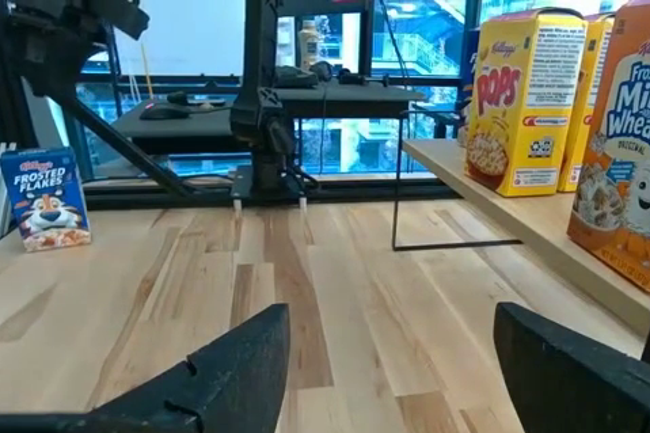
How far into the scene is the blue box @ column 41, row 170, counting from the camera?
Approximately 52.9 cm.
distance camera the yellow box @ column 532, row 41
Close to 28.2 cm.
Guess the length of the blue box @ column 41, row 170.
Roughly 12.4 cm.
